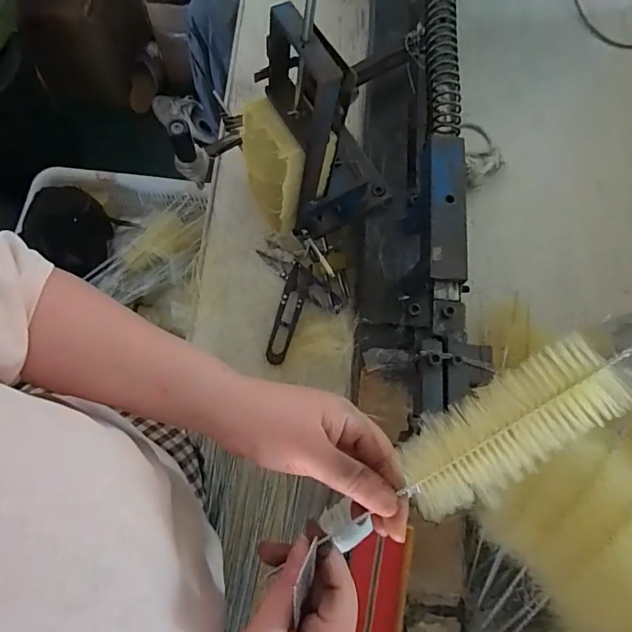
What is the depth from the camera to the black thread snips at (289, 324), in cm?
48.9
